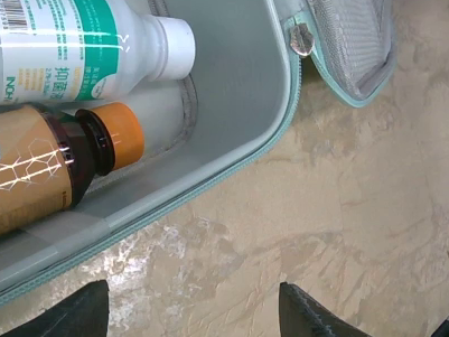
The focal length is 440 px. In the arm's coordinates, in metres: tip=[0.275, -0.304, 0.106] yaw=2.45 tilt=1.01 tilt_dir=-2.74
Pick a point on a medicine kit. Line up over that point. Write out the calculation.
Medicine kit: pixel (262, 9)
Spot straight below the gripper: (91, 269)
Offset right in the picture ≈ 0.043 m
Offset up in the picture ≈ 0.115 m
Picture right, in the arm's axes = (cos(yaw), sin(yaw)) = (cos(2.45), sin(2.45)) = (-0.770, 0.638)
Picture up, in the arm's axes = (-sin(yaw), cos(yaw)) = (-0.638, -0.770)
Move = offset right × picture right + offset up × picture up = 0.043 × (-0.770, 0.638) + 0.115 × (-0.638, -0.770) = (-0.106, -0.061) m
Goal = tip + move = (0.275, -0.304) + (-0.106, -0.061) = (0.169, -0.365) m
Distance to move = √((-0.106)² + (-0.061)²) = 0.122 m
Lined up before the move (within 0.02 m)? 0.122 ≥ 0.02, so no
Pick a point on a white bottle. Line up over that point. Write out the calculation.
White bottle: pixel (26, 43)
Spot straight below the gripper: (91, 269)
Offset right in the picture ≈ -0.045 m
Offset up in the picture ≈ 0.087 m
Picture right, in the arm's axes = (cos(yaw), sin(yaw)) = (cos(2.45), sin(2.45)) = (-0.770, 0.638)
Picture up, in the arm's axes = (-sin(yaw), cos(yaw)) = (-0.638, -0.770)
Move = offset right × picture right + offset up × picture up = -0.045 × (-0.770, 0.638) + 0.087 × (-0.638, -0.770) = (-0.021, -0.096) m
Goal = tip + move = (0.275, -0.304) + (-0.021, -0.096) = (0.254, -0.400) m
Distance to move = √((-0.021)² + (-0.096)²) = 0.098 m
Lined up before the move (within 0.02 m)? 0.098 ≥ 0.02, so no
